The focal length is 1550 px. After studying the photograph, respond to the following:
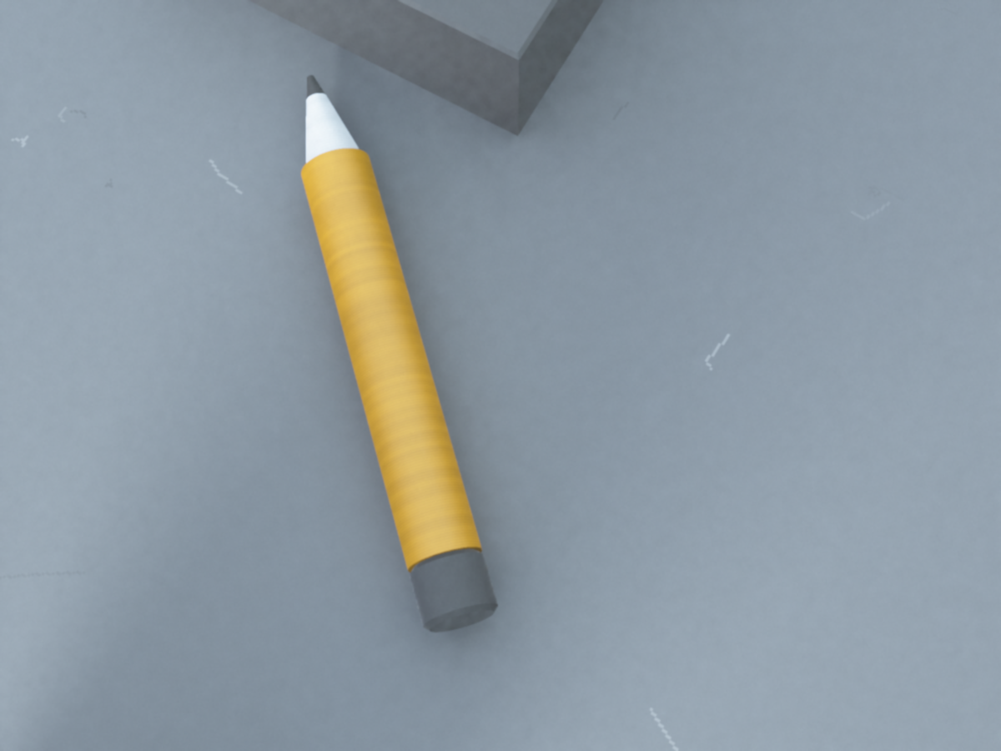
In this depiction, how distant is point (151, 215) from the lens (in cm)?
31.6

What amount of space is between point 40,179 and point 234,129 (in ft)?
0.135

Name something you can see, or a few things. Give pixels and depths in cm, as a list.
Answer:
- marker (394,377): 28.9 cm

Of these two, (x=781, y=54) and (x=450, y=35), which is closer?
(x=450, y=35)

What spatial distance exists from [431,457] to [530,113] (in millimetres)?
81

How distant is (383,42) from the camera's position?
12.43 inches

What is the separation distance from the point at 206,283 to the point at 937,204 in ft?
0.490

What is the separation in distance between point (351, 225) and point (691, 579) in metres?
0.094

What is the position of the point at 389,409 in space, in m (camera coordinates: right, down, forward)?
(-0.021, 0.006, 0.287)

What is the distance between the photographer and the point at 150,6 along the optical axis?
0.333 metres

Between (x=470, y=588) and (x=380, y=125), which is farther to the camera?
(x=380, y=125)

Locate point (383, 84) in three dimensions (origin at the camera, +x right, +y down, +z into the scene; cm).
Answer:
(-2.5, -6.1, 32.6)

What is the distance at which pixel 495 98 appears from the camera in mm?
312

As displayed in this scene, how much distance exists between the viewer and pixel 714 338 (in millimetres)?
307

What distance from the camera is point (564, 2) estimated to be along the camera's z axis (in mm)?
302

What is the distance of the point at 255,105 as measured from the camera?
324mm

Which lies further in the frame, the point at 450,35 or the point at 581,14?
the point at 581,14

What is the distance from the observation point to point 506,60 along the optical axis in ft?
0.969
